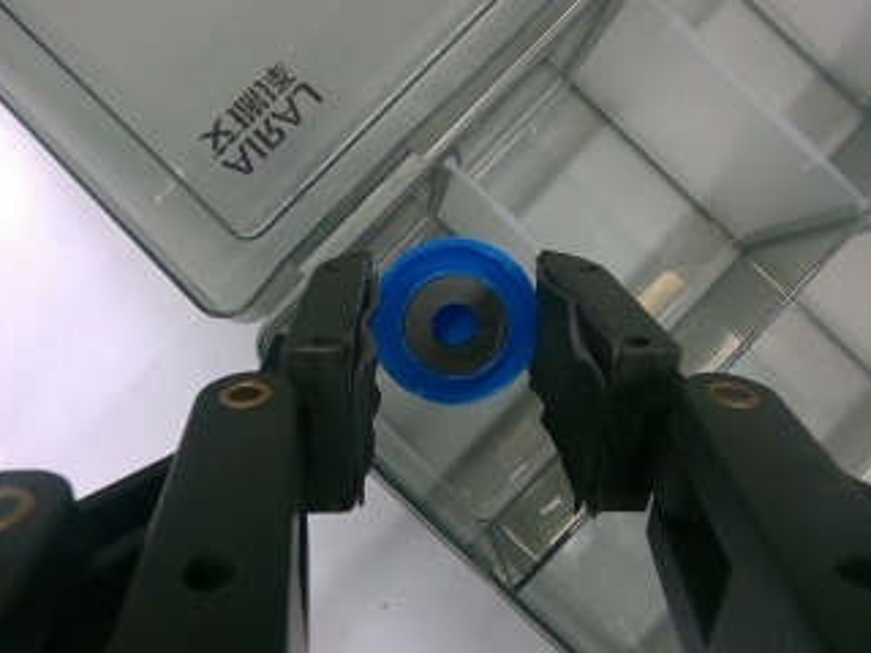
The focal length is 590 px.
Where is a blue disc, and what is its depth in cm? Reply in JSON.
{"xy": [461, 262], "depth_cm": 9.6}
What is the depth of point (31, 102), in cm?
14.0
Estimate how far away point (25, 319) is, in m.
0.14
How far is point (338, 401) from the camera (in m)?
0.08
